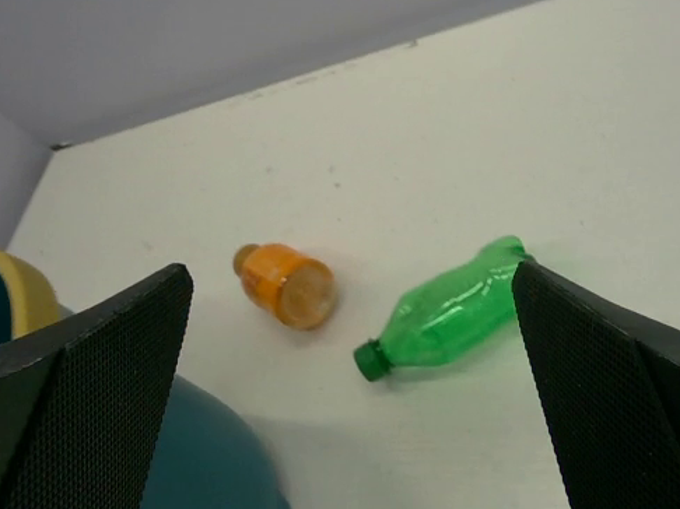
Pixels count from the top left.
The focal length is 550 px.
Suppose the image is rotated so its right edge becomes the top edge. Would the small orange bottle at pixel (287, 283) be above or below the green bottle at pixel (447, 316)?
below

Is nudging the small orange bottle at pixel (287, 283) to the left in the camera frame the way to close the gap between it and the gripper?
no

